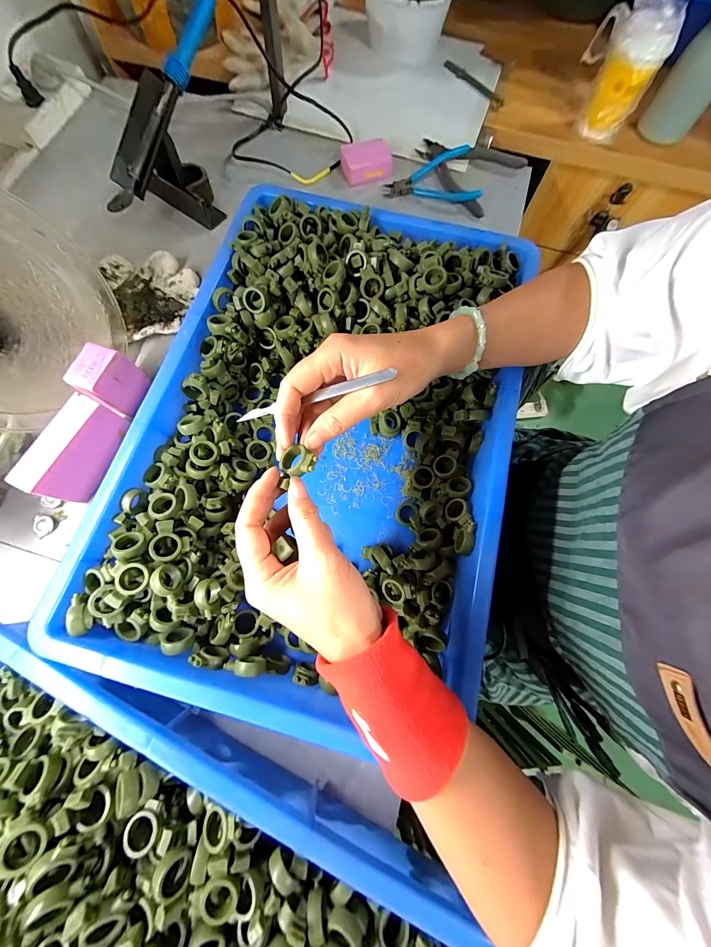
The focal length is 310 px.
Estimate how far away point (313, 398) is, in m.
0.238
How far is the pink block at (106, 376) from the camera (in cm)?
36.6
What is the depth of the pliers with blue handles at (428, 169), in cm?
50.2
